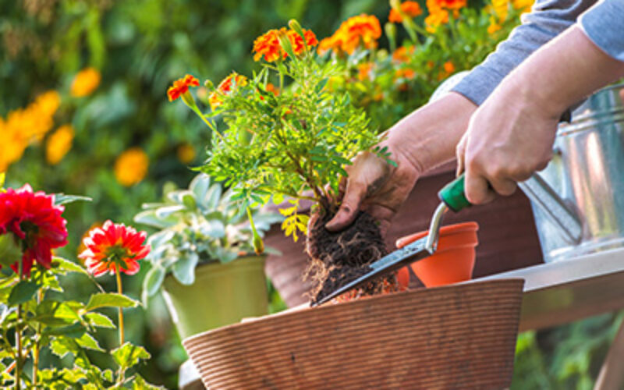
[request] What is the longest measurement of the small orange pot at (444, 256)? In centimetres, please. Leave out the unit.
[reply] 10
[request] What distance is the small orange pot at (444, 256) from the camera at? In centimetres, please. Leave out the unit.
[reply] 129
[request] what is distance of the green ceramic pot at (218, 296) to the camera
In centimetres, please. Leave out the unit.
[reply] 170
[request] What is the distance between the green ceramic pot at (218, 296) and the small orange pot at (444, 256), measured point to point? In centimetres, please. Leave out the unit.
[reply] 51
